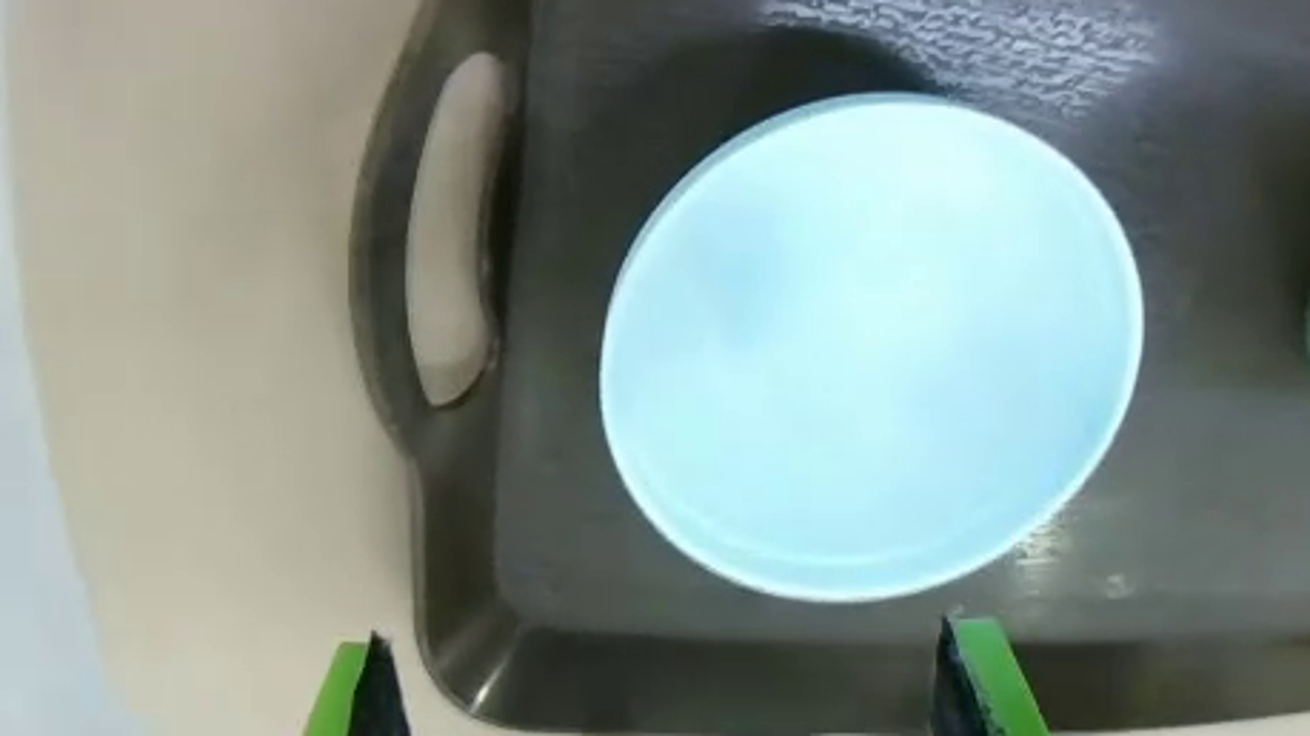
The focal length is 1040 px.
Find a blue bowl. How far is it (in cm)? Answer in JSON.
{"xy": [871, 343], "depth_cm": 25.3}
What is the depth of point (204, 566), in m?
0.28
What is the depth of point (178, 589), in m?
0.28
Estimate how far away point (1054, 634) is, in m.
0.33
